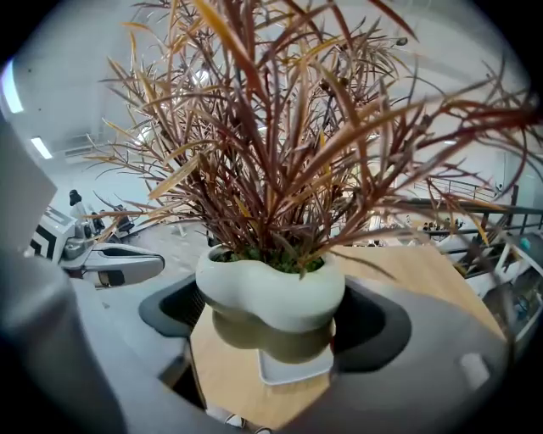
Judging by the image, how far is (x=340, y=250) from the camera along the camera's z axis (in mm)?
651

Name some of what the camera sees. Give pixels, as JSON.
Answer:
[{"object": "tray", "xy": [293, 370]}, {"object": "pot", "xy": [271, 292]}]

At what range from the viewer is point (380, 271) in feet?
1.403
